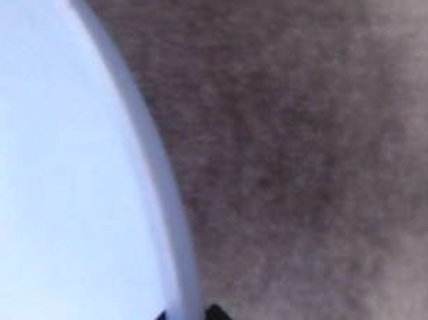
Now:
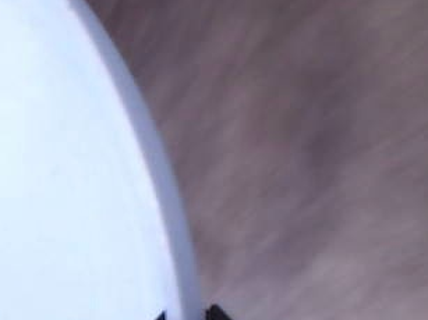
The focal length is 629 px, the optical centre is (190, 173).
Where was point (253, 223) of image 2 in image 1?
hidden
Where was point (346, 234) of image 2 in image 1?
hidden
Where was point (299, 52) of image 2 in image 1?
hidden
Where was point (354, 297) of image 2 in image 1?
out of view
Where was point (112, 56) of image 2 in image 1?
moved
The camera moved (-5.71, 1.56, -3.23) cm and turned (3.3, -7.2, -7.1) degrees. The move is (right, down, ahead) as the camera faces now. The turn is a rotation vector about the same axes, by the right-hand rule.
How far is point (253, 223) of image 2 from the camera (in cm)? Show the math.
In image 1: hidden, so can't triangulate
Depth ~ 23.9 cm
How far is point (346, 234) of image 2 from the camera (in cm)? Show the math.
In image 1: hidden, so can't triangulate
Depth ~ 21.7 cm
